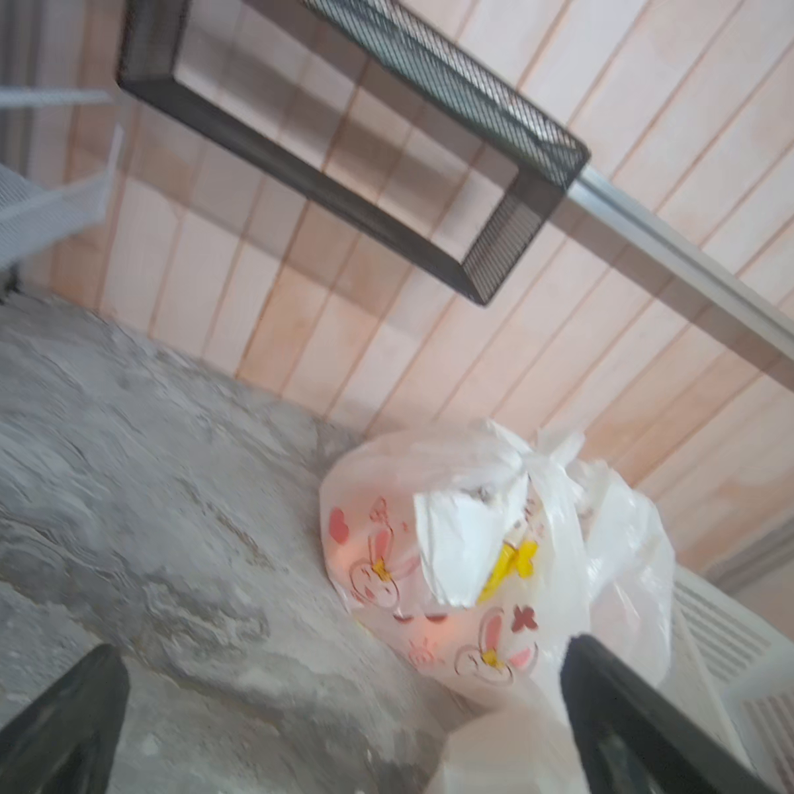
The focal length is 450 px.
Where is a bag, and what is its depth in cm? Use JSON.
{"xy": [466, 572], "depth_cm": 28.0}
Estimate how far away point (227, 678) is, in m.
0.323
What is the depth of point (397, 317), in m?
0.539
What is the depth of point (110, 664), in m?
0.089
